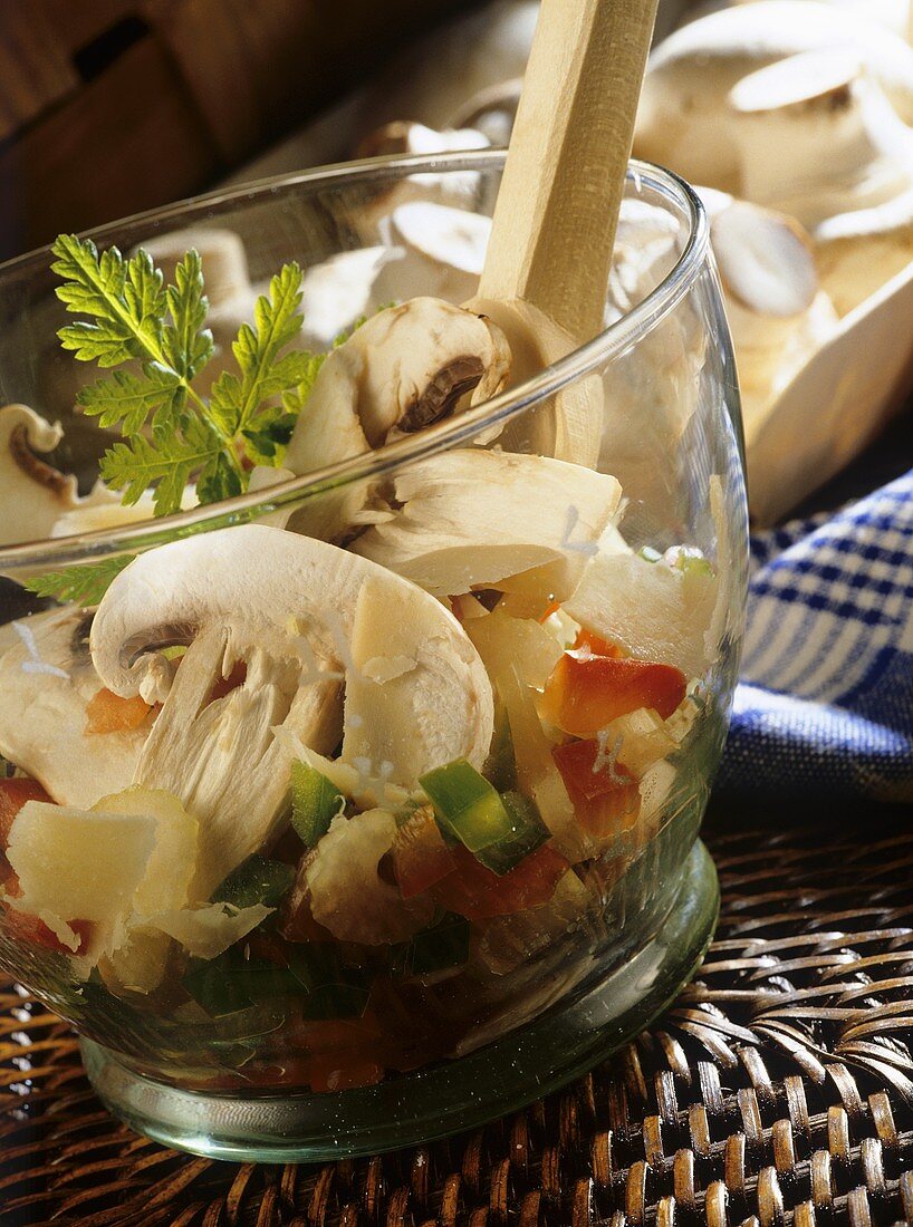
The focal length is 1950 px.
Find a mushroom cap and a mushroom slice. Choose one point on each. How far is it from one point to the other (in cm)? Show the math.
Mushroom cap: pixel (262, 614), depth ≈ 21.3 cm
Mushroom slice: pixel (282, 676), depth ≈ 21.6 cm
Gap in the image plane ≈ 0.7 cm
Depth gap = 21.6 - 21.3 = 0.3 cm
Straight-line distance = sqrt(gap in the image plane^2 + depth gap^2) = sqrt(0.7^2 + 0.3^2) = 0.8 cm
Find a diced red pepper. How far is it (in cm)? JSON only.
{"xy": [607, 691], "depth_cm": 22.6}
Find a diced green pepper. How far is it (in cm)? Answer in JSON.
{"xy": [234, 982], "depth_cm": 22.6}
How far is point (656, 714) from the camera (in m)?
0.235
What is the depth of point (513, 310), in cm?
25.1
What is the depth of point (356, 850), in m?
0.216
